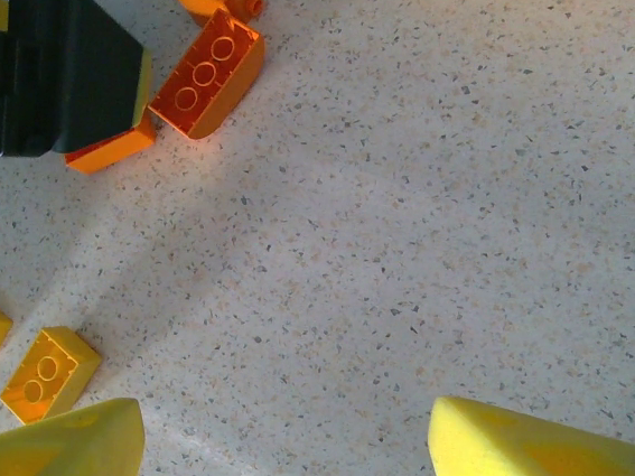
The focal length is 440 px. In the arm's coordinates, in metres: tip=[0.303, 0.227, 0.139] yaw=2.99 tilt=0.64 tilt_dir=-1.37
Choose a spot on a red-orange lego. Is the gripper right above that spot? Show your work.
Red-orange lego: pixel (223, 62)
Going straight down, the gripper lands at: (348, 359)
Error right in the image ≈ -0.055 m
Error up in the image ≈ 0.151 m
Image right, in the arm's axes = (cos(yaw), sin(yaw)) = (cos(2.99), sin(2.99)) = (-0.989, 0.151)
Image up, in the arm's axes = (-sin(yaw), cos(yaw)) = (-0.151, -0.989)
Move = error right * image right + error up * image up = -0.055 * (-0.989, 0.151) + 0.151 * (-0.151, -0.989) = (0.032, -0.158) m
Target = tip + move = (0.303, 0.227) + (0.032, -0.158) = (0.335, 0.069) m
Length of the move = sqrt(0.032^2 + (-0.158)^2) = 0.161 m
Lined up (within 0.02 m)? 0.161 >= 0.02, so no
